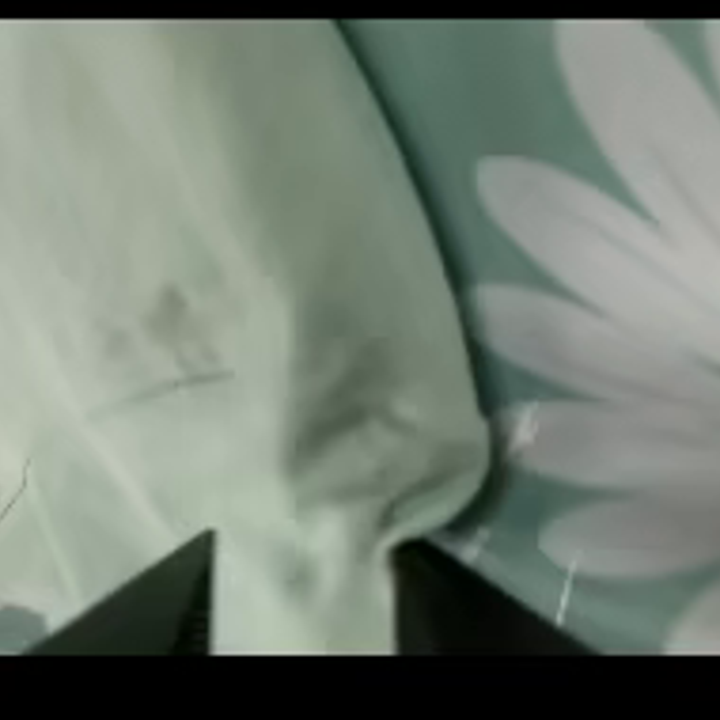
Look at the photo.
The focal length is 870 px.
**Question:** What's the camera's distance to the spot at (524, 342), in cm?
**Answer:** 13.2 centimetres

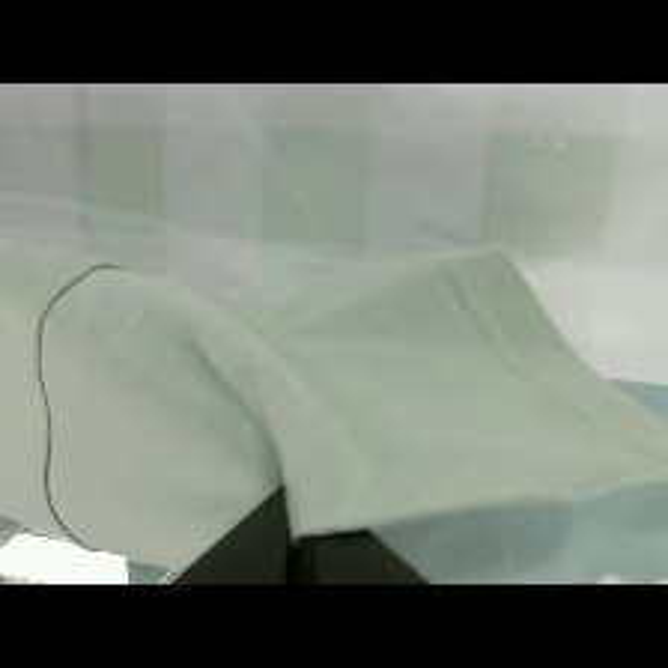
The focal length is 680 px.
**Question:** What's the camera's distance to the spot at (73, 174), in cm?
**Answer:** 27.6 centimetres

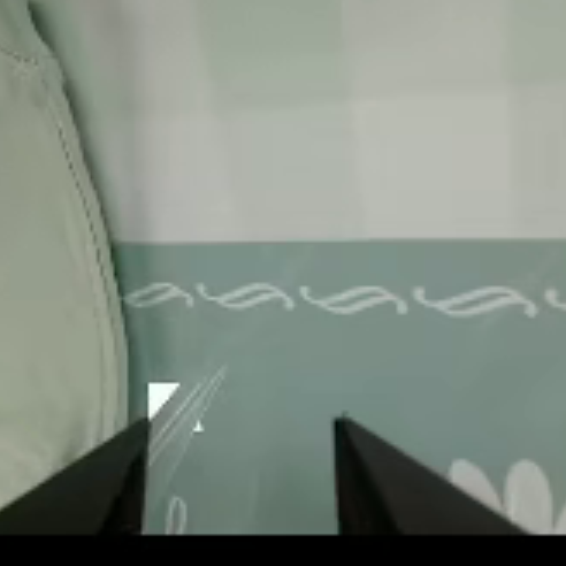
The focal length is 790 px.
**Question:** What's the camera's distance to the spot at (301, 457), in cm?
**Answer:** 28.2 centimetres

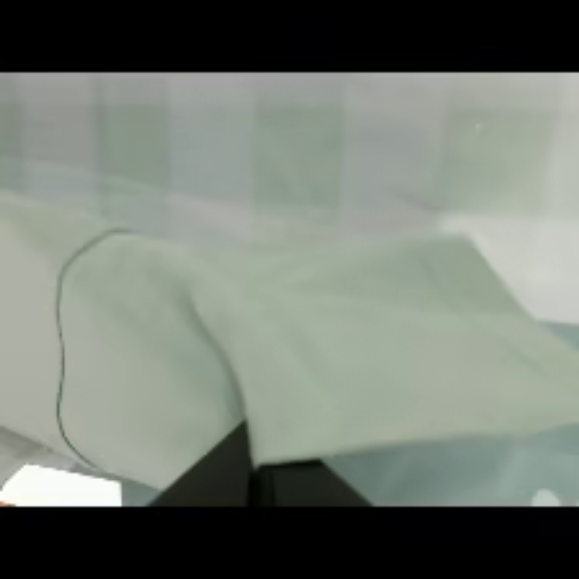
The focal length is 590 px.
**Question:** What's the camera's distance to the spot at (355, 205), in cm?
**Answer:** 25.9 centimetres

